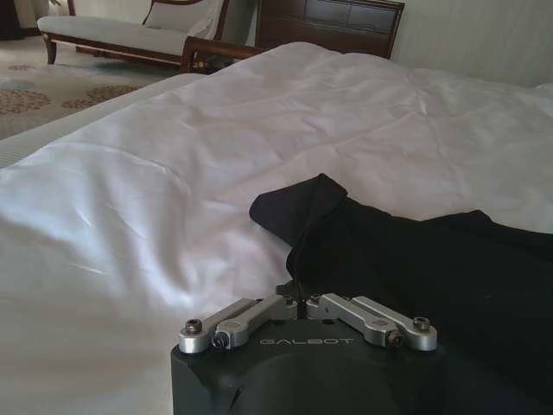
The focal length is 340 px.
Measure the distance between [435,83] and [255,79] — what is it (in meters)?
0.652

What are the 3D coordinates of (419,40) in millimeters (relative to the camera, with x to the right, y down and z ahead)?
(1273, -1544, 3036)

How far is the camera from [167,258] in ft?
0.860

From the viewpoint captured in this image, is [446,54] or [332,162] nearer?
[332,162]

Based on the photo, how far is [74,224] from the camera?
0.828ft

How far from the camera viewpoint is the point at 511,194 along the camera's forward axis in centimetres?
42.7

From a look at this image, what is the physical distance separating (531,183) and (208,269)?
45.9 centimetres

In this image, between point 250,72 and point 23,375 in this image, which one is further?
point 250,72

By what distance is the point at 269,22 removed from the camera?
2837 mm

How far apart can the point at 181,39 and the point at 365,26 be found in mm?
1503

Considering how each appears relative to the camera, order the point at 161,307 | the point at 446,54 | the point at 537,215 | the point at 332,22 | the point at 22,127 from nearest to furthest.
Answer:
the point at 161,307
the point at 537,215
the point at 22,127
the point at 332,22
the point at 446,54

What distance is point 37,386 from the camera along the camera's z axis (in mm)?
164

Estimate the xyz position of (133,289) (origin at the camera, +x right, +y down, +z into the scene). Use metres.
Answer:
(-0.100, 0.053, 0.235)

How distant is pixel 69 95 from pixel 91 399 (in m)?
2.808

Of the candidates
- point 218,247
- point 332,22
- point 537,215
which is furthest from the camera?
point 332,22

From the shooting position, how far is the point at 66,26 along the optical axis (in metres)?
2.889

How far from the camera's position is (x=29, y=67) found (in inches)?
114.32

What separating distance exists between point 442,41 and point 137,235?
351.5 centimetres

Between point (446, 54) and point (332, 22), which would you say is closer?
point (332, 22)

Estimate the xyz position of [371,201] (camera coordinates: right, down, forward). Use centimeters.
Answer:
(10.0, -1.2, 36.5)

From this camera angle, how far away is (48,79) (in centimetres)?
266.8

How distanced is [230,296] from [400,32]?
11.326 ft

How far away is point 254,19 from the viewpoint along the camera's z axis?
2.959 m
